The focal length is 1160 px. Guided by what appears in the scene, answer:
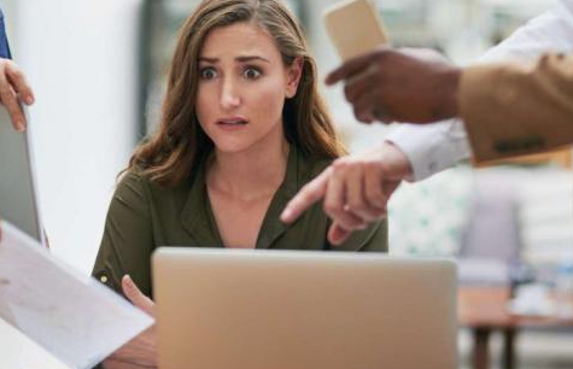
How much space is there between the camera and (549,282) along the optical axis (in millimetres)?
5806

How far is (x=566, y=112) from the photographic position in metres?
1.31

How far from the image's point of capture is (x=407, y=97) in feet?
4.55

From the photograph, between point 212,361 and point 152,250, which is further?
point 152,250

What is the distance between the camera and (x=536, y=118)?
1320 mm

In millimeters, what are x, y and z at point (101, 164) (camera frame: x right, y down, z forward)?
(-1001, -108, 6256)

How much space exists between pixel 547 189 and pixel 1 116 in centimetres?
563

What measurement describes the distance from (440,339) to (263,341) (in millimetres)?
210

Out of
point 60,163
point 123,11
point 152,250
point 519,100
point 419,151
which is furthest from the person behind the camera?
point 123,11

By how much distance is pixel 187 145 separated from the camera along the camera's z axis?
2308 millimetres

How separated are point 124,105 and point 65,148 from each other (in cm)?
127

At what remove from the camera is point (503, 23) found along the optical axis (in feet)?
28.8

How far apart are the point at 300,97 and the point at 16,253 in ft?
3.62

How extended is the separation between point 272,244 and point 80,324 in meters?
0.80

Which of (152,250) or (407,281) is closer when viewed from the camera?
(407,281)

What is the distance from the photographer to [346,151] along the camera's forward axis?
242 centimetres

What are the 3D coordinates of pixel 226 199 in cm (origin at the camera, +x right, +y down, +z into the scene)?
(-12, 3, 228)

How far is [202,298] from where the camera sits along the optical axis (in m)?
1.39

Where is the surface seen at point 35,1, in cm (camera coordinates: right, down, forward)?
(-129, -94, 589)

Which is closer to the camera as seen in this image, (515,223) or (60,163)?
(60,163)

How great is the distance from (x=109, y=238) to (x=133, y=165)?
0.18m

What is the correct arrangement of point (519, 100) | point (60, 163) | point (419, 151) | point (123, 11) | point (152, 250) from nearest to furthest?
point (519, 100), point (419, 151), point (152, 250), point (60, 163), point (123, 11)

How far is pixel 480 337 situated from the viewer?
5.19m
